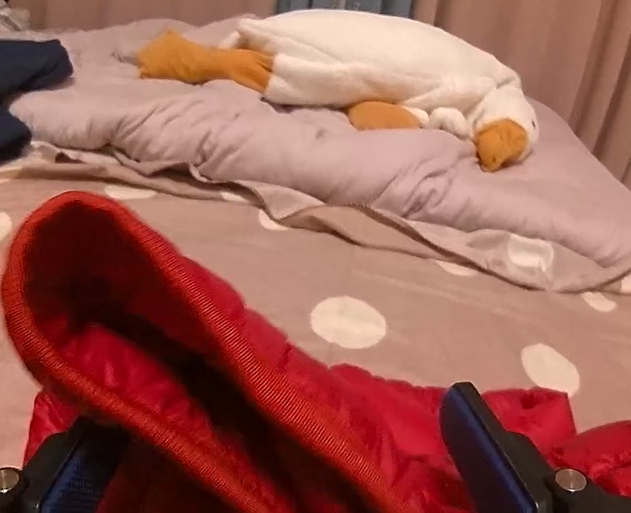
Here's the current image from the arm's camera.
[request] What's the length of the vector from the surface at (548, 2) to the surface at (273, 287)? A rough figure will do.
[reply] 1216 mm
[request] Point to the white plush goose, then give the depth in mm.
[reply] (381, 79), 667 mm
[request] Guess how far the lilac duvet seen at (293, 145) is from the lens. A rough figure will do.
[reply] 520 mm
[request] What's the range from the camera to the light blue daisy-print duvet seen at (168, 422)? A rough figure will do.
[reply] I don't see any light blue daisy-print duvet in this image.
